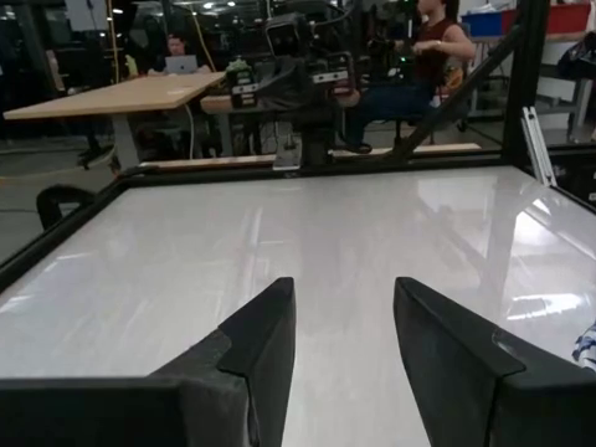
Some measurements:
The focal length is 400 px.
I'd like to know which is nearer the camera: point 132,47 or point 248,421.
point 248,421
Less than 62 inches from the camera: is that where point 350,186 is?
Yes
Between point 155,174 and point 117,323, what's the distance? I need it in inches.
17.8
